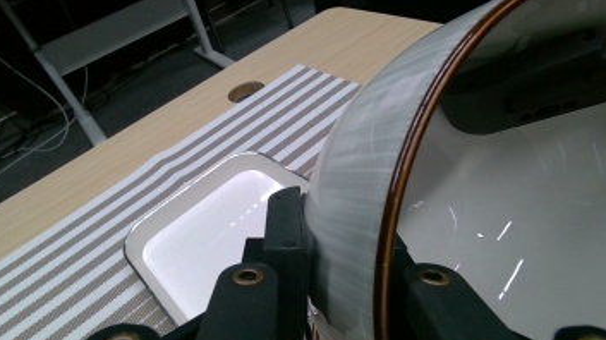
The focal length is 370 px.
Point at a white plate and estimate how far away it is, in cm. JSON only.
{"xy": [184, 242], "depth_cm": 32.2}
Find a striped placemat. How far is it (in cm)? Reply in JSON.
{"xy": [62, 291], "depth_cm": 31.7}
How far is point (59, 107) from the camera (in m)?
1.877
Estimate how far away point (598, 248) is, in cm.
14.5
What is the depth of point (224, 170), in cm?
36.0
